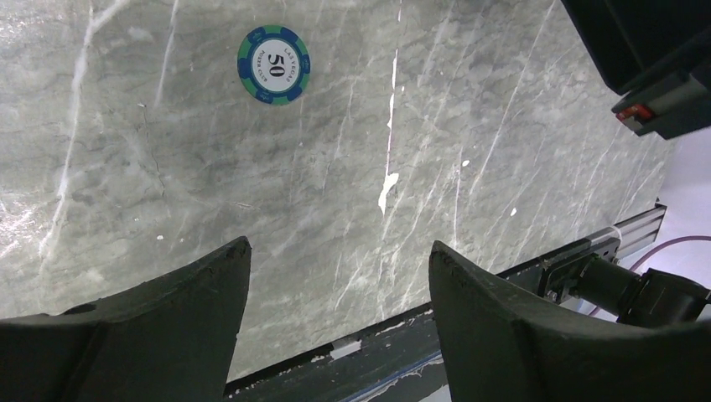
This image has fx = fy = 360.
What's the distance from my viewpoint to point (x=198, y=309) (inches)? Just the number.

3.8

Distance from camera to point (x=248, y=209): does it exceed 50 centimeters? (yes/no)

no

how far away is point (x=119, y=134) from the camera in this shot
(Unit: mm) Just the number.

165

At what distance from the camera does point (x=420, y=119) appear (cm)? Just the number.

26.2

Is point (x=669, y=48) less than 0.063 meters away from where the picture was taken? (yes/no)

no

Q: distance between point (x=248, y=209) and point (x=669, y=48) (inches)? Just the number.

8.2

